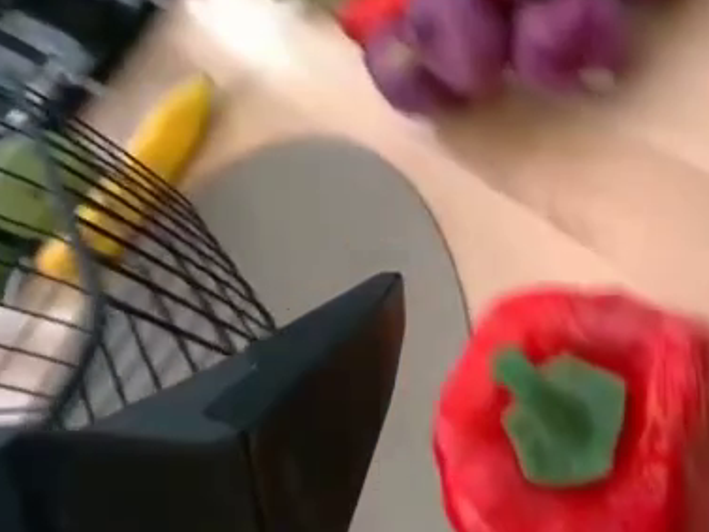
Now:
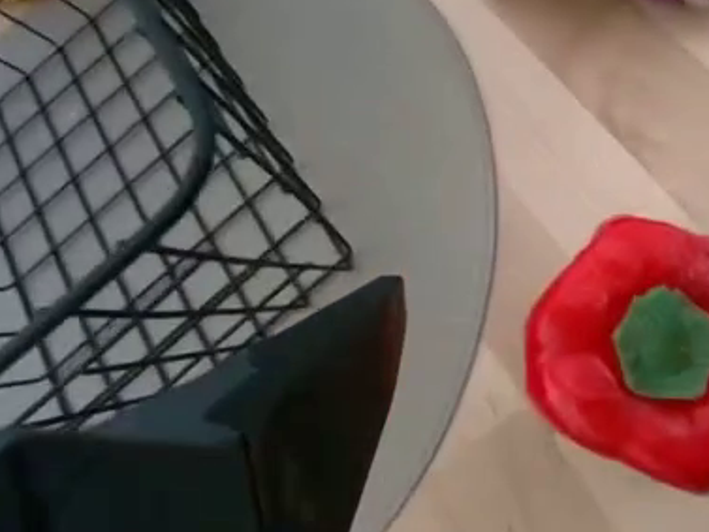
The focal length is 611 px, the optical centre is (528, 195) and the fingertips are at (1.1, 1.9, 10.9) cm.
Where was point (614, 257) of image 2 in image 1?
[497, 340]
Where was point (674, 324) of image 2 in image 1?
[569, 394]
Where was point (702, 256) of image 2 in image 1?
[591, 309]
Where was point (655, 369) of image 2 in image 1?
[555, 451]
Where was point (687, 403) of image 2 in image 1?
[595, 484]
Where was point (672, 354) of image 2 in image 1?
[572, 429]
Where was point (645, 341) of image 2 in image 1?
[542, 422]
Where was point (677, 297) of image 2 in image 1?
[569, 362]
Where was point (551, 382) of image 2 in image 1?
[457, 496]
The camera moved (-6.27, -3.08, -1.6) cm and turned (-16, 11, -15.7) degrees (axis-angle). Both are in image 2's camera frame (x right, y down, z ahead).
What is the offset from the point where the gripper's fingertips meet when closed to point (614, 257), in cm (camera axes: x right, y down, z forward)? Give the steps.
In image 1: (497, 340)
Lens distortion: small
Without the rotation = (497, 340) rotated by (16, -11, 15.7) degrees = (364, 140)
Shift in x = 364 - 614 = -250 px
Pixels from centre = 364 - 528 = -164 px
Depth = (focal length · move right - pixels from centre · move ahead) / shift = (611 · (-6.27) - (-164) · (-1.6)) / (-250) = (-3830.97 - 262.4) / (-250) = -4093.37 / (-250) = 16.4 cm
Right of the camera = (x - centre x) · depth / focal length = (614 - 528) · 16.4 / 611 = 2.3 cm
Down from the camera = (y - centre y) · depth / focal length = (257 - 195) · 16.4 / 611 = 1.7 cm
Offset = (right, down, depth) - fingertips = (2.3, 1.7, 16.4) - (1.1, 1.9, 10.9) = (1.2, -0.2, 5.5) cm
Between the fingers? no
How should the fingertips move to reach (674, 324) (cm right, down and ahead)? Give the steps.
In image 1: (569, 394)
Lens distortion: small
Without the rotation = (569, 394) rotated by (16, -11, 15.7) degrees = (422, 207)
Shift in x = 422 - 674 = -252 px
Pixels from centre = 422 - 528 = -106 px
Depth = (focal length · move right - pixels from centre · move ahead) / shift = (611 · (-6.27) - (-106) · (-1.6)) / (-252) = (-3830.97 - 169.6) / (-252) = -4000.57 / (-252) = 15.9 cm
Right of the camera = (x - centre x) · depth / focal length = (674 - 528) · 15.9 / 611 = 3.8 cm
Down from the camera = (y - centre y) · depth / focal length = (324 - 195) · 15.9 / 611 = 3.4 cm
Offset = (right, down, depth) - fingertips = (3.8, 3.4, 15.9) - (1.1, 1.9, 10.9) = (2.7, 1.5, 5.0) cm
Between the fingers? no
